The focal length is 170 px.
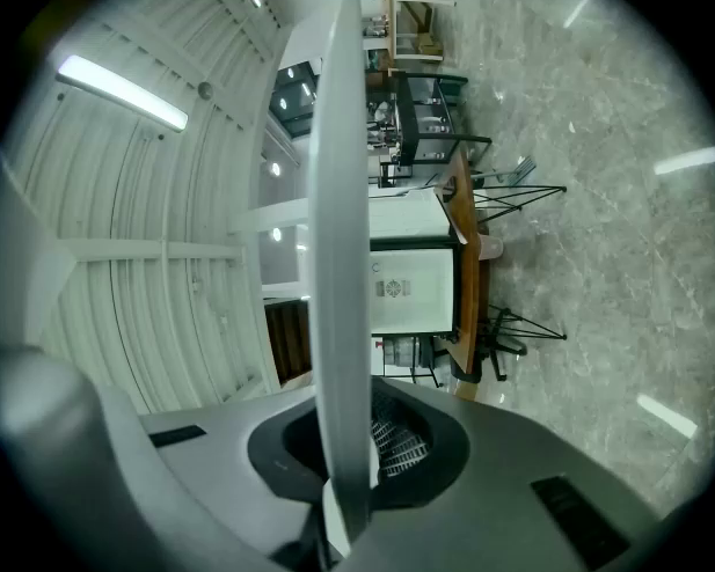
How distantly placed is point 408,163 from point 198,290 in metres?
2.61

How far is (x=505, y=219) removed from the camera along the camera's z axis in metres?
1.19

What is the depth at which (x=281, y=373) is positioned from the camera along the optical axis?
237.5cm

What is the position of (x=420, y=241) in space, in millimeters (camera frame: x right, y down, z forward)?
(262, -189, 699)

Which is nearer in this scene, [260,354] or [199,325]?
[199,325]

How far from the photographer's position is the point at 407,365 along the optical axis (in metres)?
2.78

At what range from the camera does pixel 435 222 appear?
684mm

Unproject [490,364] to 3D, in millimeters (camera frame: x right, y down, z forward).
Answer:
(1350, 788, 1417)

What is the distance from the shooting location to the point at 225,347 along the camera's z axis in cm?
169.0

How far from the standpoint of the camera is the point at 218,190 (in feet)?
5.42

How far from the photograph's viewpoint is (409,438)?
0.212ft

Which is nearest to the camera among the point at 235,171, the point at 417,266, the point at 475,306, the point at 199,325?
the point at 475,306

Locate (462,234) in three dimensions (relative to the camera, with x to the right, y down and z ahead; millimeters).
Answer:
(461, -230, 684)

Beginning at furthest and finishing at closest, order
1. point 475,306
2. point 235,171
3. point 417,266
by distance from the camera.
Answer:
point 235,171 > point 417,266 > point 475,306

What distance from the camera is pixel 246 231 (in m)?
1.88

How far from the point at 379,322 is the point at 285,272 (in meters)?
2.42

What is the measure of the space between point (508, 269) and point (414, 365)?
6.711ft

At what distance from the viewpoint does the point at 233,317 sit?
1892 millimetres

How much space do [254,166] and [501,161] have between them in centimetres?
277.7

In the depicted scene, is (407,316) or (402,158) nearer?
(407,316)

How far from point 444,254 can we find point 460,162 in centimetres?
41.5

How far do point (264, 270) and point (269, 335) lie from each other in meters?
1.13
